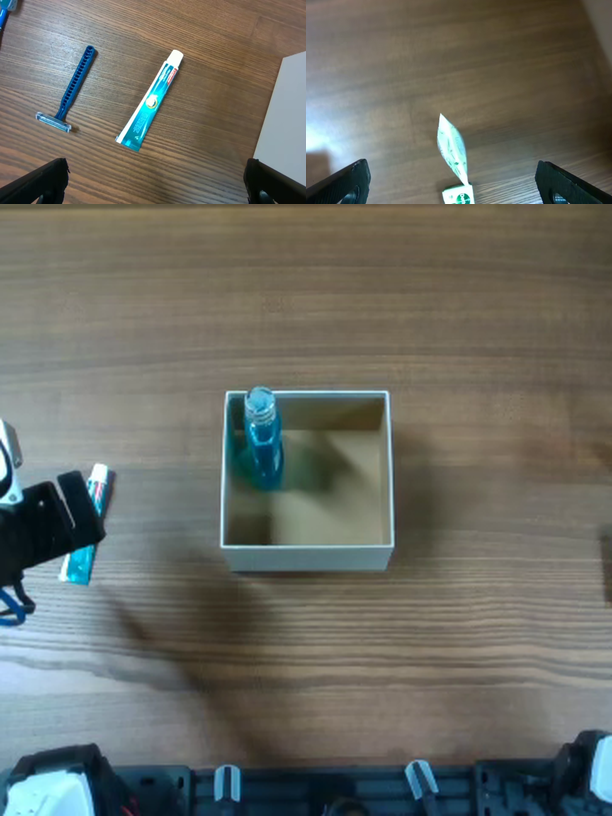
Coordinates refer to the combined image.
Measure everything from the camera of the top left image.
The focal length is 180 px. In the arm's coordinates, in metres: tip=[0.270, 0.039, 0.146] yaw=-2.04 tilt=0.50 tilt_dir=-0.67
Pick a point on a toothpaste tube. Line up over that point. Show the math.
Toothpaste tube: at (149, 101)
Where the gripper would land: (144, 131)
Offset right in the picture ~ 0.007 m
Offset up in the picture ~ 0.039 m
Picture right, in the arm's axes = (cos(yaw), sin(yaw)) = (cos(-2.04), sin(-2.04)) = (-0.452, -0.892)
Picture up, in the arm's axes = (-sin(yaw), cos(yaw)) = (0.892, -0.452)
Move = offset right * picture right + offset up * picture up = 0.007 * (-0.452, -0.892) + 0.039 * (0.892, -0.452) = (0.032, -0.024) m
New position = tip + move = (0.270, 0.039) + (0.032, -0.024) = (0.302, 0.015) m
Length of the move = sqrt(0.032**2 + (-0.024)**2) = 0.040 m
Already lined up (within 0.02 m)? 0.040 >= 0.02, so no
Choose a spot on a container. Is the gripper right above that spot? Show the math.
Container: at (301, 118)
Where the gripper would land: (144, 131)
Offset right in the picture ~ 0.181 m
Offset up in the picture ~ 0.021 m
Picture right, in the arm's axes = (cos(yaw), sin(yaw)) = (cos(-2.04), sin(-2.04)) = (-0.452, -0.892)
Picture up, in the arm's axes = (-sin(yaw), cos(yaw)) = (0.892, -0.452)
Move = offset right * picture right + offset up * picture up = 0.181 * (-0.452, -0.892) + 0.021 * (0.892, -0.452) = (-0.063, -0.171) m
New position = tip + move = (0.270, 0.039) + (-0.063, -0.171) = (0.207, -0.132) m
Length of the move = sqrt((-0.063)**2 + (-0.171)**2) = 0.182 m
Lined up (within 0.02 m)? 0.182 >= 0.02, so no
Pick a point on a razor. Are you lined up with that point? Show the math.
Razor: at (68, 90)
Where the gripper would land: (144, 131)
Offset right in the picture ~ -0.097 m
Offset up in the picture ~ 0.052 m
Picture right, in the arm's axes = (cos(yaw), sin(yaw)) = (cos(-2.04), sin(-2.04)) = (-0.452, -0.892)
Picture up, in the arm's axes = (-sin(yaw), cos(yaw)) = (0.892, -0.452)
Move = offset right * picture right + offset up * picture up = -0.097 * (-0.452, -0.892) + 0.052 * (0.892, -0.452) = (0.090, 0.063) m
New position = tip + move = (0.270, 0.039) + (0.090, 0.063) = (0.360, 0.102) m
Length of the move = sqrt(0.090**2 + 0.063**2) = 0.110 m
Lined up (within 0.02 m)? 0.110 >= 0.02, so no
